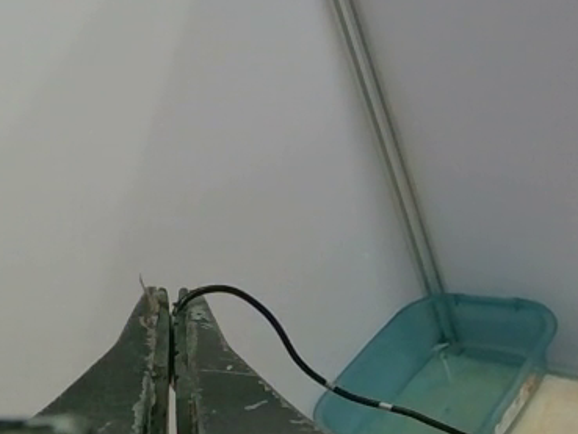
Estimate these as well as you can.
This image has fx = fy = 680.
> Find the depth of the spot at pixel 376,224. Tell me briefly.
Looks like 111.8cm.
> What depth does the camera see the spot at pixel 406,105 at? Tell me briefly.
Depth: 106.8cm.
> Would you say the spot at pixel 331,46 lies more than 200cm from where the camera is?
No
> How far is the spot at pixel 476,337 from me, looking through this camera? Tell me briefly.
The camera is 116.5cm from the spot at pixel 476,337.
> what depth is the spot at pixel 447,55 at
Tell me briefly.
I'd estimate 98.6cm.
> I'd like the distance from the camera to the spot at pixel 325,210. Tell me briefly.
Estimated at 102.9cm.
